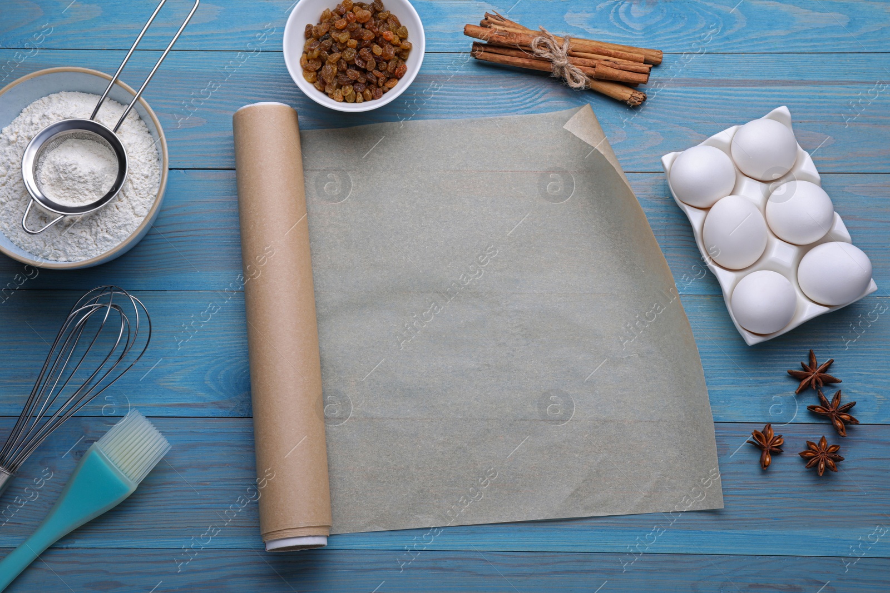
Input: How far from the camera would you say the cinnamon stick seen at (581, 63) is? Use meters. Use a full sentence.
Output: From the lens, the cinnamon stick seen at (581, 63) is about 0.488 m away.
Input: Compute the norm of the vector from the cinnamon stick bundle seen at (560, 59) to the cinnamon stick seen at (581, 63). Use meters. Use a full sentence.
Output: The direct distance between the cinnamon stick bundle seen at (560, 59) and the cinnamon stick seen at (581, 63) works out to 0.018 m.
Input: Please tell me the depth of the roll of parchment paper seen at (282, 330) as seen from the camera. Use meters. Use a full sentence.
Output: In camera coordinates, the roll of parchment paper seen at (282, 330) has a depth of 0.433 m.
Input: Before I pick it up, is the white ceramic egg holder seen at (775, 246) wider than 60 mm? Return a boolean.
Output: True
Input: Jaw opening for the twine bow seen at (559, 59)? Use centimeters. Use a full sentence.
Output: A gripper closing on the twine bow seen at (559, 59) needs an opening of about 2.4 cm.
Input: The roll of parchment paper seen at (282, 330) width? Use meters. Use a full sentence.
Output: The real width of the roll of parchment paper seen at (282, 330) is roughly 0.044 m.
